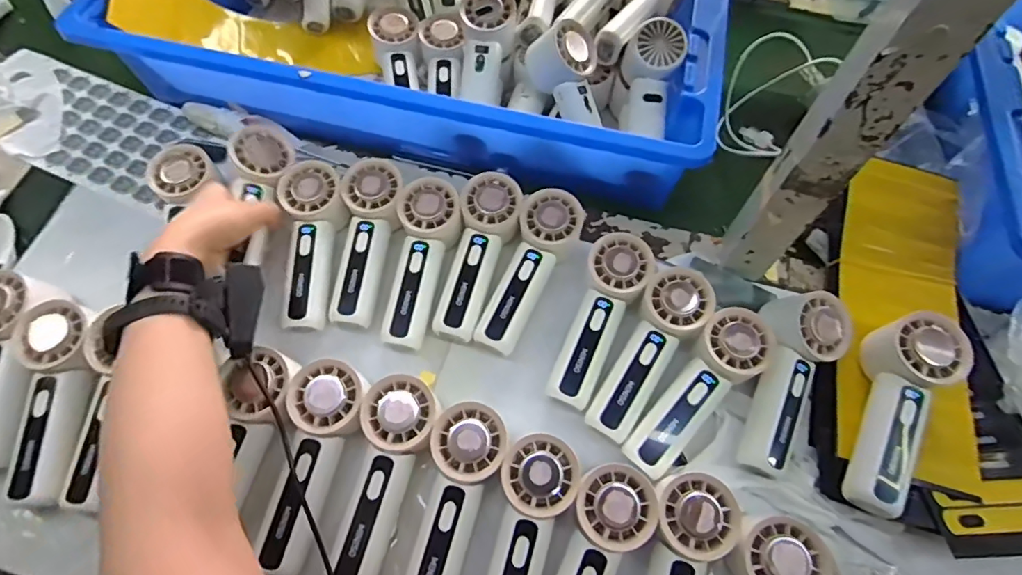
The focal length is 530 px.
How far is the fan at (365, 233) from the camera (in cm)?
48.7
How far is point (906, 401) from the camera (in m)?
0.40
